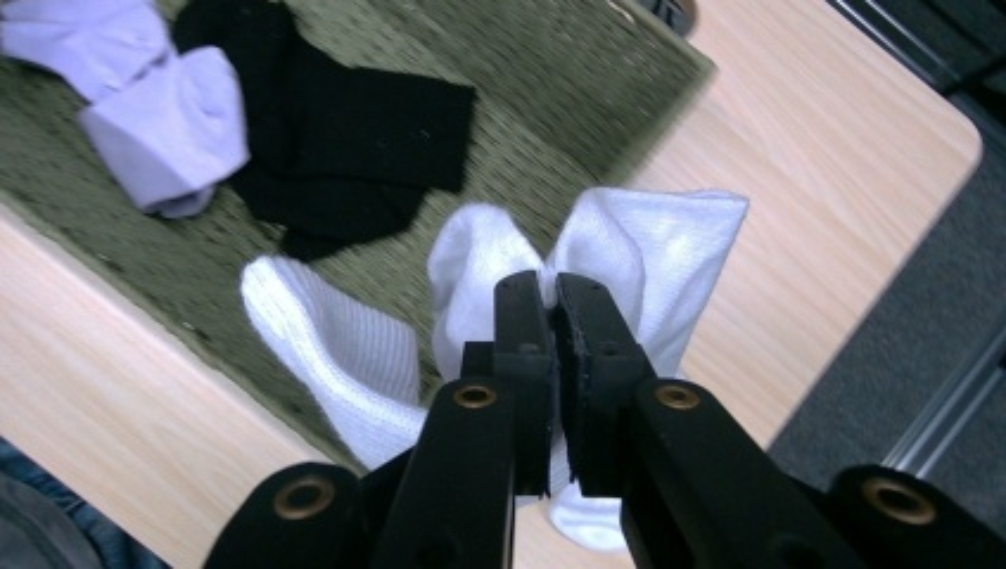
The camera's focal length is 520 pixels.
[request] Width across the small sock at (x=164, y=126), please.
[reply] about 9.3cm
